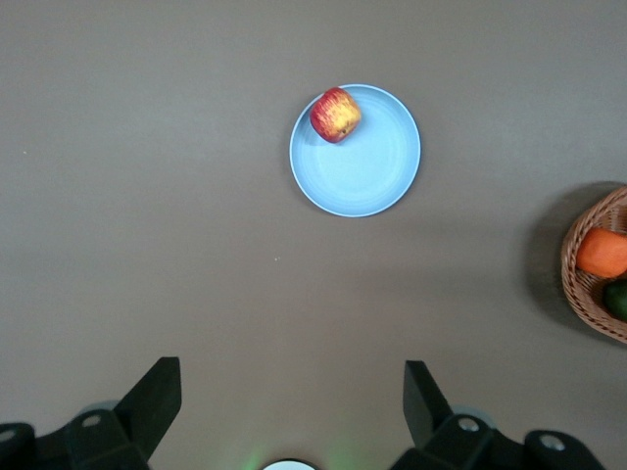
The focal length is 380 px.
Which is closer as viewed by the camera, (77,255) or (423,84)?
(423,84)

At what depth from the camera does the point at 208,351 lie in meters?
0.68

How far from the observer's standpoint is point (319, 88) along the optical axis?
58.9cm

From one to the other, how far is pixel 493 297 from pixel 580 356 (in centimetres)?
19.0

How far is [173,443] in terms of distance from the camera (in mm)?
720

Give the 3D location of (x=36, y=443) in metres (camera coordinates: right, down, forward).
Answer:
(-0.075, 0.054, 0.101)

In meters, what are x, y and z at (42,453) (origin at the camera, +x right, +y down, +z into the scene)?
(-0.071, 0.056, 0.098)

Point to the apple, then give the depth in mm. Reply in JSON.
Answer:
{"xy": [335, 115], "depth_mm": 525}

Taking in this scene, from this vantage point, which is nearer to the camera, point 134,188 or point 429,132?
point 429,132

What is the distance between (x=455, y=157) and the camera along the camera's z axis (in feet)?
1.96

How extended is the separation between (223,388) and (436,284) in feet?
1.39

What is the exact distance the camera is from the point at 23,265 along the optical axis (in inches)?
26.27

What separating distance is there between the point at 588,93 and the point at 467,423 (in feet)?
2.15

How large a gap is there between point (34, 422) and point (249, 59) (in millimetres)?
781

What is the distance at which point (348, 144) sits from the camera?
0.60m

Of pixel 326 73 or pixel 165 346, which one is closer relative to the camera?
pixel 326 73

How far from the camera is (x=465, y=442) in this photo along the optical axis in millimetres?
98

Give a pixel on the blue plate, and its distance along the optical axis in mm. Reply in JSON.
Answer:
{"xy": [368, 166], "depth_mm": 602}

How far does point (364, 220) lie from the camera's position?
62.4 centimetres
